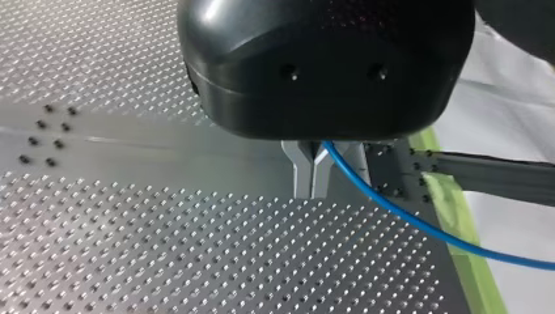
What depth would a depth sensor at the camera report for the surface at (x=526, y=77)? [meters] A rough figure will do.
approx. 0.87 m

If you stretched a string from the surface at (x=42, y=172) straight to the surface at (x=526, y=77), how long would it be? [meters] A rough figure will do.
approx. 0.93 m

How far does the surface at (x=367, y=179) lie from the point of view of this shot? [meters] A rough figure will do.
approx. 0.57 m

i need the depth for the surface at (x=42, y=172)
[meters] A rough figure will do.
approx. 0.48 m

